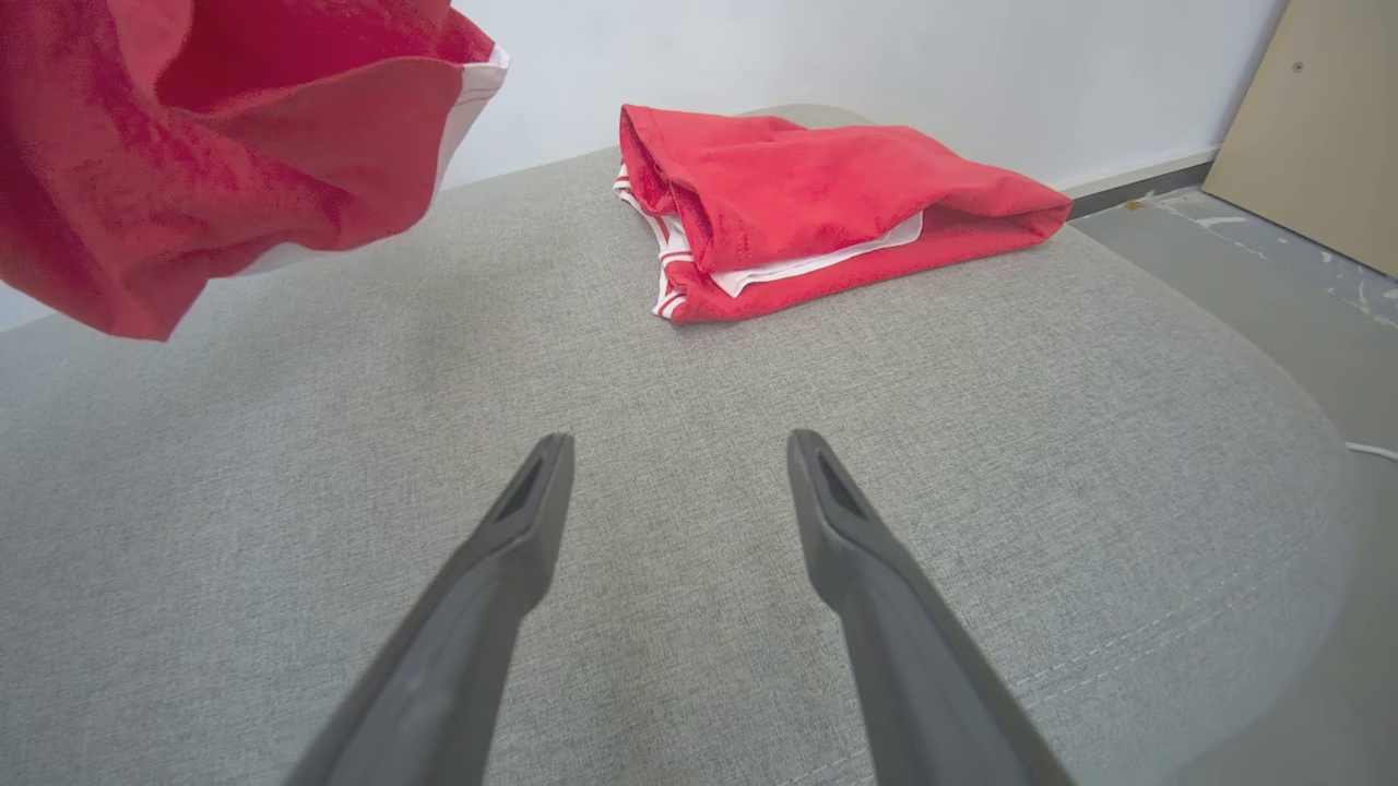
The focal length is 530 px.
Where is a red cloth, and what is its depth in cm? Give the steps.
Pixel: (783, 192)
Edges: (645, 212), (1035, 243)
Span in the image = sqrt((1035 - 645)^2 + (243 - 212)^2) = 391 px
Physical span: about 20.5 cm
Distance from the camera = focal length * physical span / span in the image = 530 * 20.5 / 391 = 27.8 cm
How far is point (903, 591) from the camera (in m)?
0.073
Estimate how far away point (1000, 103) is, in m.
0.697
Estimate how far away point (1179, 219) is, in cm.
84.3
